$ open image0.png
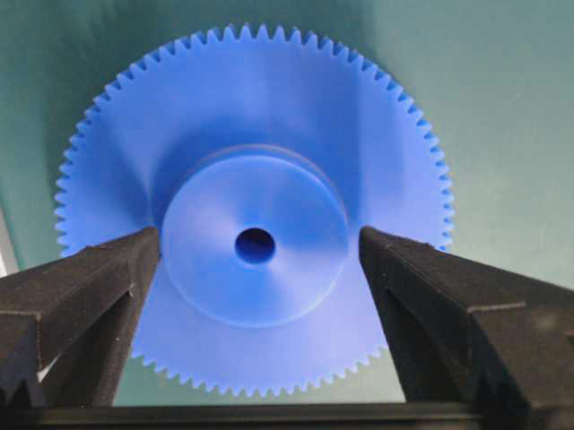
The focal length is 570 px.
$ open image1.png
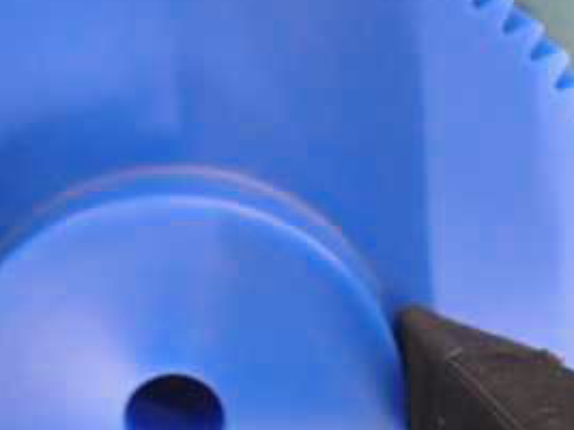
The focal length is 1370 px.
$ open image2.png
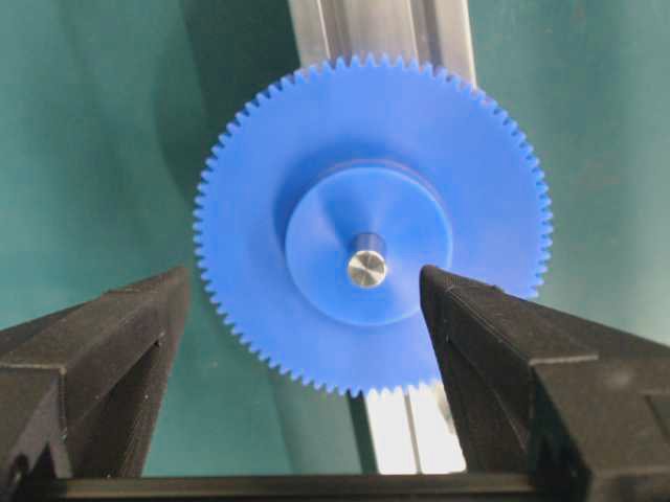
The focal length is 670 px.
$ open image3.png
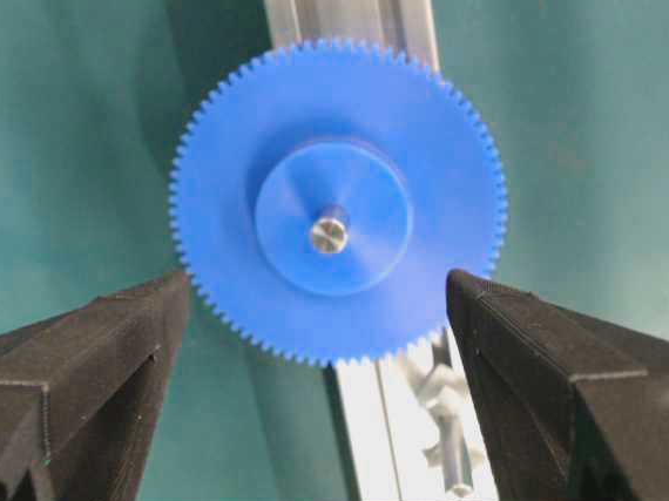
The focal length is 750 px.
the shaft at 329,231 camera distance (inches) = 9.3
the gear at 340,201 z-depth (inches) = 9.7
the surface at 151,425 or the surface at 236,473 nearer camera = surface at 151,425
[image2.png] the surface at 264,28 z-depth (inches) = 9.5
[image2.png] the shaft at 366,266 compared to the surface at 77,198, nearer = shaft at 366,266
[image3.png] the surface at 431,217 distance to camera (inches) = 10.0
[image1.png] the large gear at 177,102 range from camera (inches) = 6.8
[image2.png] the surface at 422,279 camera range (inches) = 6.2
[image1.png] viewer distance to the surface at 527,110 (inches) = 7.0
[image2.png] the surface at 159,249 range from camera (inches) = 10.7
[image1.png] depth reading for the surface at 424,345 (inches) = 6.1
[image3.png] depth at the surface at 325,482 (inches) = 13.7
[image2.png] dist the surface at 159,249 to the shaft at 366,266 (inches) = 4.3
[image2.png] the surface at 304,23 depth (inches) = 8.5
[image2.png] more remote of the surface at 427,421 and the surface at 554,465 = surface at 427,421
